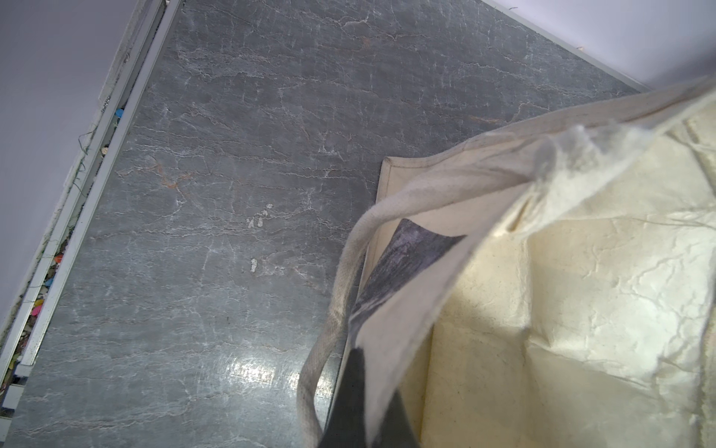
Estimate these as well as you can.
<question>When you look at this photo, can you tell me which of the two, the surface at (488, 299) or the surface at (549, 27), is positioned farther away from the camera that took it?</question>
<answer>The surface at (549, 27)</answer>
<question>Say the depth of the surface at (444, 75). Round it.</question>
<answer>39 centimetres</answer>
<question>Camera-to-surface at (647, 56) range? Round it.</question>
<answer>46 centimetres</answer>
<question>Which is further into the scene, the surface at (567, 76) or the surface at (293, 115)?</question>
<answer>The surface at (567, 76)</answer>
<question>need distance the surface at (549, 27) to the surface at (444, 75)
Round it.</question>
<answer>25 centimetres</answer>
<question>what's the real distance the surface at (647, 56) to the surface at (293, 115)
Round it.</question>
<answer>65 centimetres</answer>
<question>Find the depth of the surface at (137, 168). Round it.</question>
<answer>28 centimetres</answer>
